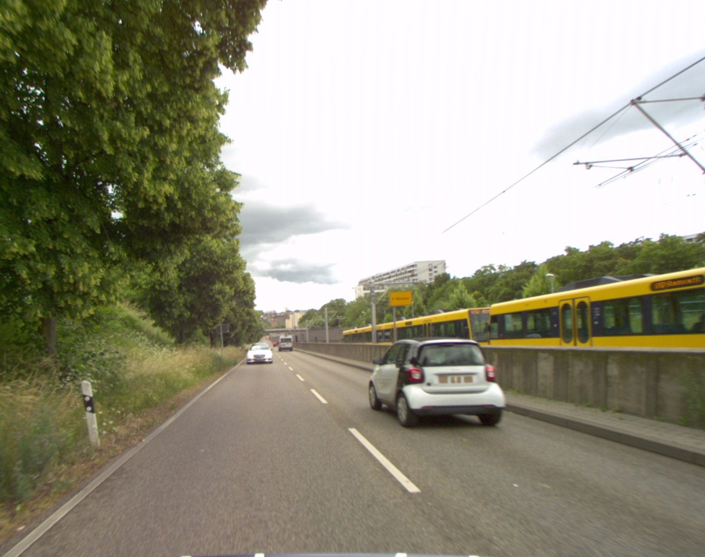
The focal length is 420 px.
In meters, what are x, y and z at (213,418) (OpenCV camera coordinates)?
(-3.08, 3.03, 8.50)

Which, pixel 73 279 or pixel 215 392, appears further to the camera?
pixel 215 392

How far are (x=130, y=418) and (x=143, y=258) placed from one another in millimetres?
3446

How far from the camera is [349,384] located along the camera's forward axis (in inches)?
606

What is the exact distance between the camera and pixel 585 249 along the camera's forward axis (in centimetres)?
7397

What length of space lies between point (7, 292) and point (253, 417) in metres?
5.35

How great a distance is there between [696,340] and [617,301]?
8.46 feet

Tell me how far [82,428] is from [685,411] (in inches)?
339

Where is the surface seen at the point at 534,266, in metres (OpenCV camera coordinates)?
(29.80, -1.37, 82.69)

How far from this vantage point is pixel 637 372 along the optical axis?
7544 mm

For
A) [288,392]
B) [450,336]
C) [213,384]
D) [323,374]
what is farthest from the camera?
[450,336]

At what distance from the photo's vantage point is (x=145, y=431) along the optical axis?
673cm

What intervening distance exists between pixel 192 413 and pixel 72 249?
191 inches

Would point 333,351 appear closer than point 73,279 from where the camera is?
No

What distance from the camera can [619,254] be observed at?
64620 millimetres

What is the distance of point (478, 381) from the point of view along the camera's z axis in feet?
20.0

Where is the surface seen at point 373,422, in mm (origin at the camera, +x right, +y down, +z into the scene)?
(355, 2853, 8271)

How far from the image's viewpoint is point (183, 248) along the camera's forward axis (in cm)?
929

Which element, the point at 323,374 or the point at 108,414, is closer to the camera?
the point at 108,414

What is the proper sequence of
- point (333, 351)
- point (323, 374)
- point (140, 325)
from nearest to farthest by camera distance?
1. point (323, 374)
2. point (140, 325)
3. point (333, 351)

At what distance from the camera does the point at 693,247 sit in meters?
52.9

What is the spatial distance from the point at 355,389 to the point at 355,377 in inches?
168

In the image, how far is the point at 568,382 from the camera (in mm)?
8925
